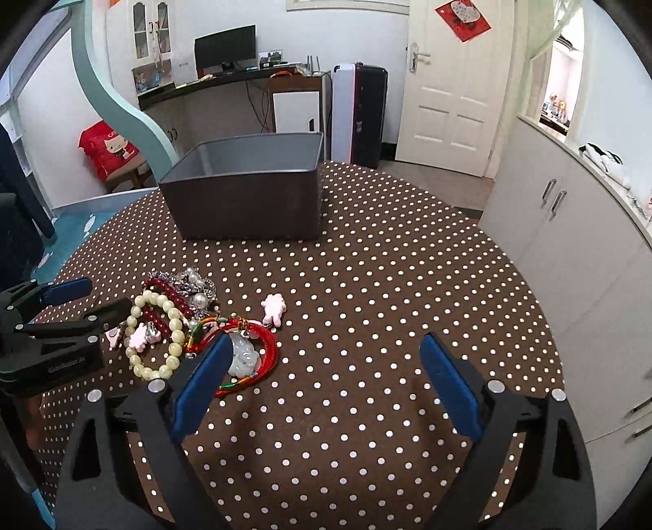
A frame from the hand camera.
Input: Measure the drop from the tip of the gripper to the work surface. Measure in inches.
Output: 1.3 in.
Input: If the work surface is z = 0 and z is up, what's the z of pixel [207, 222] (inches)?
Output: 0.9 in.
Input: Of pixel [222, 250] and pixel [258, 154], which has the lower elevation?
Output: Pixel [222, 250].
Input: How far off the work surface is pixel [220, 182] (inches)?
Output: 2.5 in.
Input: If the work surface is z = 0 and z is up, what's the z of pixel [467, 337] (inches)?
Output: 0.0 in.
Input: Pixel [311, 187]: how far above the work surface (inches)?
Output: 2.2 in.
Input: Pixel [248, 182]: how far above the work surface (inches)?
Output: 2.4 in.
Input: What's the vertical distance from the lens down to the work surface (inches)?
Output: 6.0 in.
